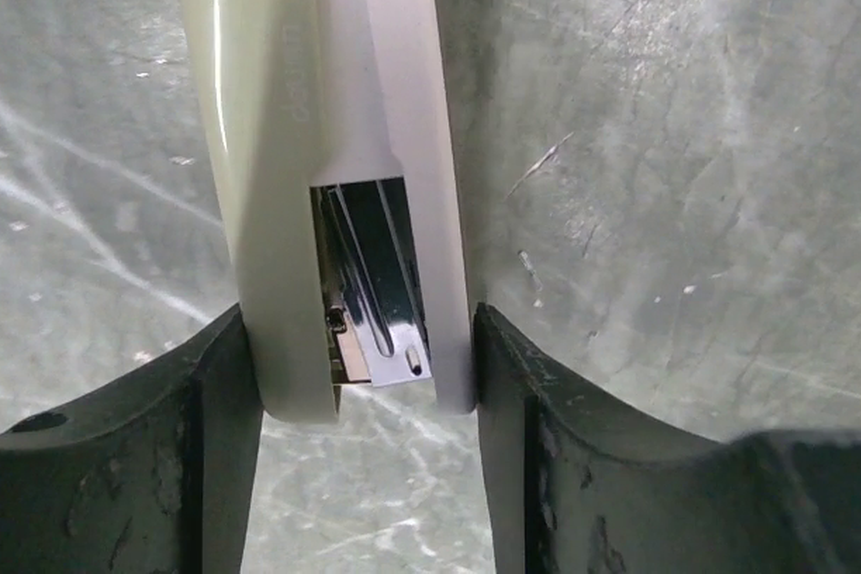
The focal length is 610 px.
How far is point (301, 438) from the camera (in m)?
0.107
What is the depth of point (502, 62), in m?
0.119
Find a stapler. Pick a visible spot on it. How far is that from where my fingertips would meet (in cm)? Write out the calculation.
Where the fingertips would meet: pixel (374, 311), depth ≈ 14.9 cm
Stapler: pixel (307, 0), depth ≈ 9.0 cm
Forward = object depth - fingertip depth = 9.0 - 14.9 = -5.9 cm
Right of the fingertips ≈ -0.8 cm
Down from the fingertips ≈ -5.3 cm
Straight-line distance = sqrt(forward^2 + right^2 + down^2) = sqrt((-5.9)^2 + (-0.8)^2 + (-5.3)^2) = 8.0 cm
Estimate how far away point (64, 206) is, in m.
0.146
